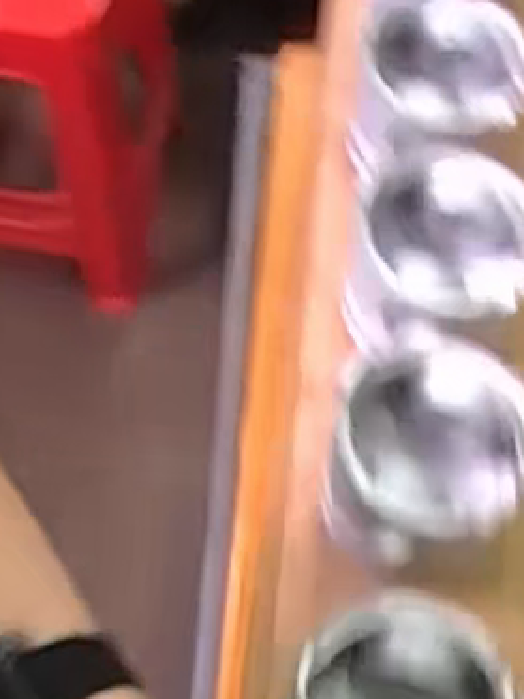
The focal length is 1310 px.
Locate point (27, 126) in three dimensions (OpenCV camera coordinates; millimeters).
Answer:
(-308, -292, 1715)

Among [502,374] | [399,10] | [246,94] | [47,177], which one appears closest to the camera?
[502,374]

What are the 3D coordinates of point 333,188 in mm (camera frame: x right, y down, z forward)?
(40, -90, 736)

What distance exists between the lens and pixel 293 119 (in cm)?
93.1

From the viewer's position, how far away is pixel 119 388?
1698 millimetres

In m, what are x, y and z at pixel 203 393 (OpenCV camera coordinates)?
(-0.076, 0.057, 1.691)

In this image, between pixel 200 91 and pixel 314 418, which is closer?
pixel 314 418

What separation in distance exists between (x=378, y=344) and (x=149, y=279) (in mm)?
1159

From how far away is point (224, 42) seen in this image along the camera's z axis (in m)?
1.789

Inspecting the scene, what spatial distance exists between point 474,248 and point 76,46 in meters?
1.111

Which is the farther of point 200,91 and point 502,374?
point 200,91

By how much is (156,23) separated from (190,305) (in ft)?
1.222

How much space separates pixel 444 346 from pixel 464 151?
4.45 inches

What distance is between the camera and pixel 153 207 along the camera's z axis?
1.765m

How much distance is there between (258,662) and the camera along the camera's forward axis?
643mm

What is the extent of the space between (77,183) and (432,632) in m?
1.274

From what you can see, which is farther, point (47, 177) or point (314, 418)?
point (47, 177)

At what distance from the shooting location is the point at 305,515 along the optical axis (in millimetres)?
656

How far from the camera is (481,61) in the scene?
718 mm

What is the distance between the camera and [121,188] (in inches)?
68.69

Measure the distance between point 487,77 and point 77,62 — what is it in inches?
41.34

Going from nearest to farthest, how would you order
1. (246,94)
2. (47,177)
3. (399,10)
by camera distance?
(399,10)
(246,94)
(47,177)

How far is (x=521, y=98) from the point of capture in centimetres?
69.9
